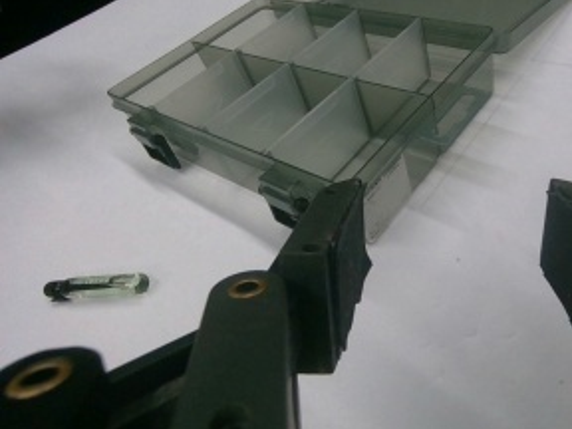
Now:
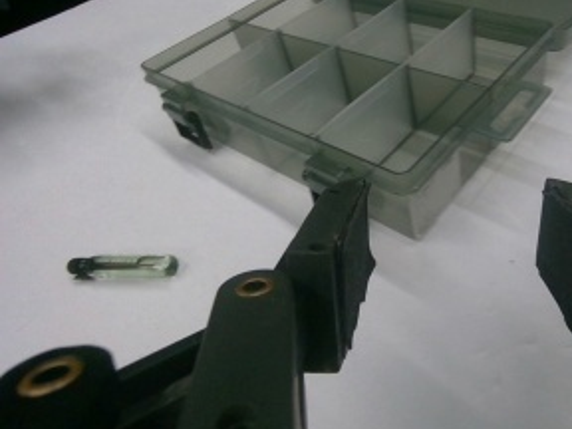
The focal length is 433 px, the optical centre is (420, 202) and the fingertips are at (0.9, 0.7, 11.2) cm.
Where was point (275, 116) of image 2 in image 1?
[231, 134]
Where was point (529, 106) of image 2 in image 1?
[470, 110]
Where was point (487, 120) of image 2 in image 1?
[431, 125]
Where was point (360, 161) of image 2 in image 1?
[307, 175]
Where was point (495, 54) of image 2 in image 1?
[448, 58]
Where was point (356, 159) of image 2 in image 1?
[303, 173]
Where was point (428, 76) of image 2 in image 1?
[376, 88]
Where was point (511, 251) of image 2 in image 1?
[459, 249]
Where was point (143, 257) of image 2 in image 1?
[115, 277]
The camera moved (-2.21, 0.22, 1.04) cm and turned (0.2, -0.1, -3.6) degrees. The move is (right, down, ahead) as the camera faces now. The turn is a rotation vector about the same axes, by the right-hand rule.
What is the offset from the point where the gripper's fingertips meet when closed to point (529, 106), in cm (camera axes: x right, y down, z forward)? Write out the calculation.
Match in image 1: (470, 110)
Lens distortion: small
Corrected for the turn = (470, 110) rotated by (-0.2, 0.1, 3.6) degrees = (476, 115)
Shift in x = 476 - 529 = -53 px
Pixels from centre = 476 - 420 = 56 px
Depth = (focal length * move right - pixels from centre * move ahead) / shift = (433 * (-2.21) - 56 * 1.04) / (-53) = (-956.93 - 58.24) / (-53) = -1015.17 / (-53) = 19.2 cm
Right of the camera = (x - centre x) * depth / focal length = (529 - 420) * 19.2 / 433 = 4.8 cm
Down from the camera = (y - centre y) * depth / focal length = (106 - 202) * 19.2 / 433 = -4.3 cm
From the fingertips = (right, down, depth) - fingertips = (4.8, -4.3, 19.2) - (0.9, 0.7, 11.2) = (3.9, -5.0, 8.0) cm
Between the fingers? no
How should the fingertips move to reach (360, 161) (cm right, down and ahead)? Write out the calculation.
Match in image 1: (307, 175)
Lens distortion: small
Corrected for the turn = (307, 175) rotated by (-0.2, 0.1, 3.6) degrees = (310, 170)
Shift in x = 310 - 360 = -50 px
Pixels from centre = 310 - 420 = -110 px
Depth = (focal length * move right - pixels from centre * move ahead) / shift = (433 * (-2.21) - (-110) * 1.04) / (-50) = (-956.93 - (-114.4)) / (-50) = -842.53 / (-50) = 16.9 cm
Right of the camera = (x - centre x) * depth / focal length = (360 - 420) * 16.9 / 433 = -2.3 cm
Down from the camera = (y - centre y) * depth / focal length = (161 - 202) * 16.9 / 433 = -1.6 cm
From the fingertips = (right, down, depth) - fingertips = (-2.3, -1.6, 16.9) - (0.9, 0.7, 11.2) = (-3.2, -2.3, 5.7) cm
Between the fingers? no
